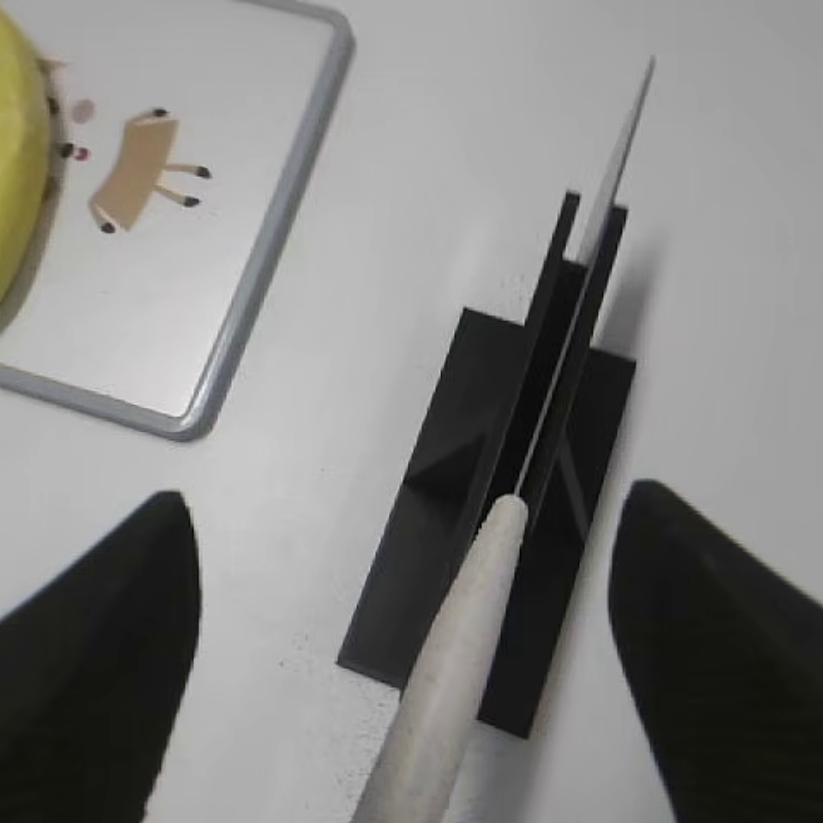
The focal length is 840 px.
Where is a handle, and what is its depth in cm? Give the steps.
Position in the image: (407, 789)
Edge pixels: (420, 653), (485, 680)
Apparent size = √((485 - 420)² + (680 - 653)²) = 70 px
Real size ≈ 1.6 cm
Distance = focal length × real size / apparent size = 840 × 1.6 / 70 = 19.2 cm
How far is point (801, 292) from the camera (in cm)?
36.8
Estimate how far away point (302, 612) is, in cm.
33.7
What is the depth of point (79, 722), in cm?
8.2
